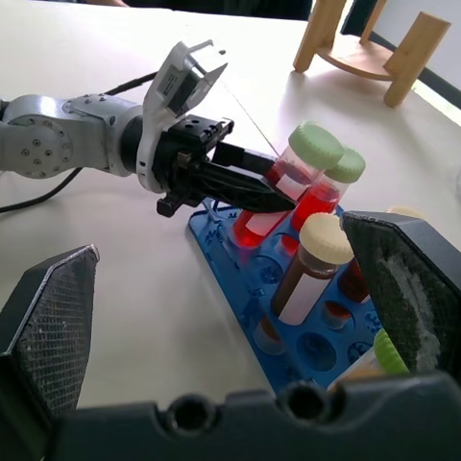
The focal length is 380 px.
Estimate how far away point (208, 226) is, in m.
0.344
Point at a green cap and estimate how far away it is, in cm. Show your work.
Position in the image: (313, 144)
Opposite edges: (294, 130), (337, 163)
Size in the image = √((337 − 294)² + (163 − 130)²) = 54 px
Physical size ≈ 3.6 cm
Distance = focal length × physical size / size in the image = 380 × 3.6 / 54 = 25.3 cm
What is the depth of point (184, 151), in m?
0.266
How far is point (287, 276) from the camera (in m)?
0.244
